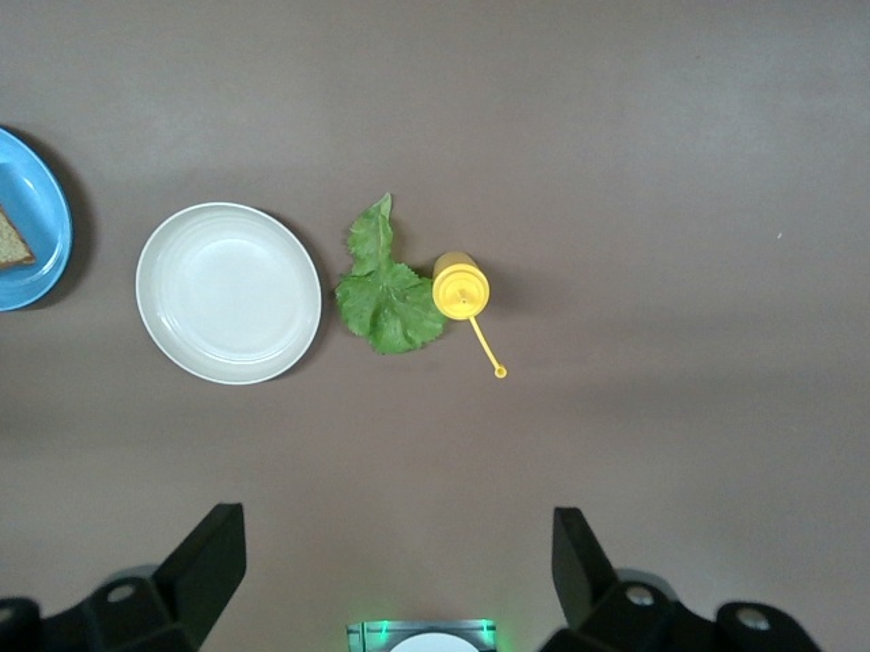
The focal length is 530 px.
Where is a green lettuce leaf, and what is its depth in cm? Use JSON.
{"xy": [388, 309], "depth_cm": 57.0}
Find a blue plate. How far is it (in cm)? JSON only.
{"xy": [31, 196], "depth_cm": 54.8}
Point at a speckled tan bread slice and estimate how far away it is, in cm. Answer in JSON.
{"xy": [16, 251], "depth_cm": 55.5}
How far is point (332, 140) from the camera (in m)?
0.545
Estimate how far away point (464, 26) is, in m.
0.518
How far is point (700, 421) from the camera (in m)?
0.617
